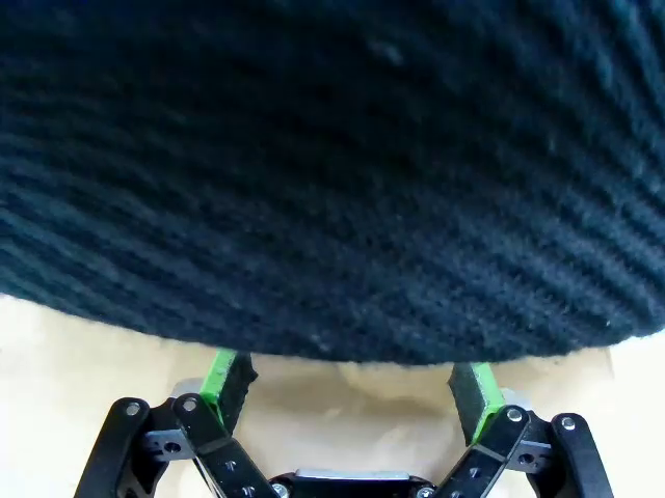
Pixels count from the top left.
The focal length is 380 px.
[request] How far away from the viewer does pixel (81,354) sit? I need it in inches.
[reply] 10 in
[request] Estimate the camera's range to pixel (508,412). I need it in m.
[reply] 0.11 m
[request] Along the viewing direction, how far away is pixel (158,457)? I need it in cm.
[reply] 10 cm
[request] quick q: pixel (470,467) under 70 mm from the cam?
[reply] No
